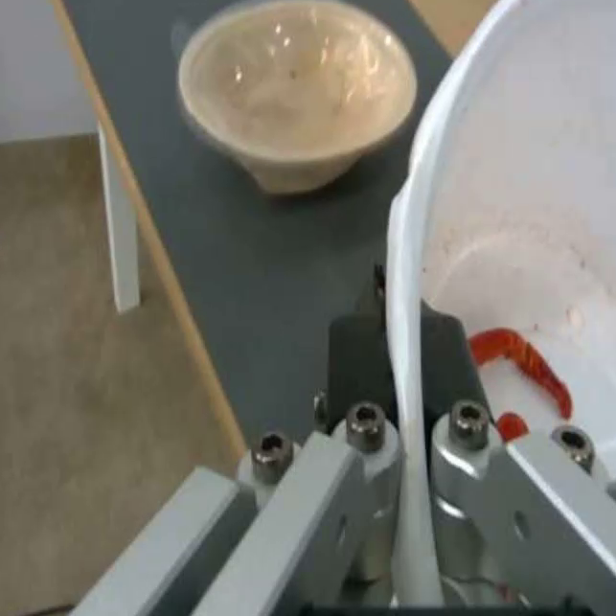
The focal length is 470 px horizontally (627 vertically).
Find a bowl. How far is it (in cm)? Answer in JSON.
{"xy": [295, 81], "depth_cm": 42.6}
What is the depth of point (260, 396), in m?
0.331
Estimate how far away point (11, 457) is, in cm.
89.4
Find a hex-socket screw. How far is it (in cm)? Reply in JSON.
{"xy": [470, 422], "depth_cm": 9.5}
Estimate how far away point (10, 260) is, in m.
1.047
